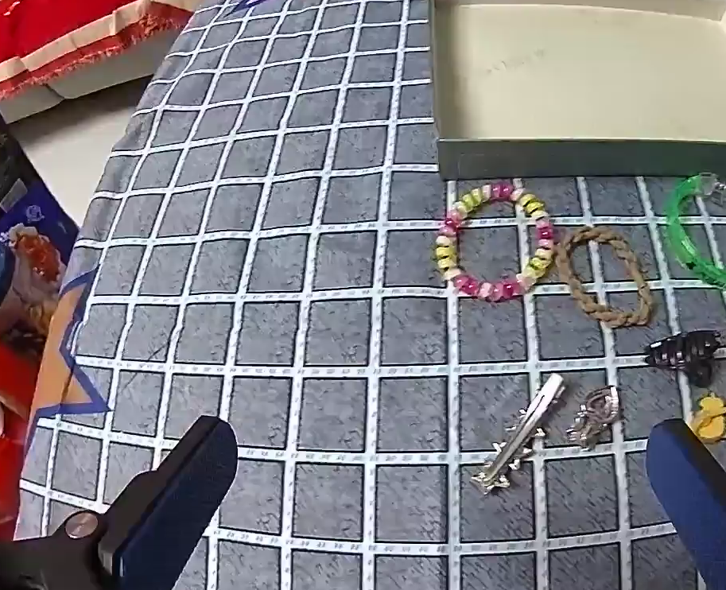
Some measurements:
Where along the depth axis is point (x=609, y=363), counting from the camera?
Approximately 21.7 centimeters.
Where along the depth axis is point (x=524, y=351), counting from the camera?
Approximately 22.9 centimeters.
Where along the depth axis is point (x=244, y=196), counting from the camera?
Approximately 30.8 centimeters.
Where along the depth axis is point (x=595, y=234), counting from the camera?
Approximately 24.5 centimeters.
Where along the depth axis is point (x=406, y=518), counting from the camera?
Approximately 20.6 centimeters.
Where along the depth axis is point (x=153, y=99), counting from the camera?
Approximately 37.7 centimeters.
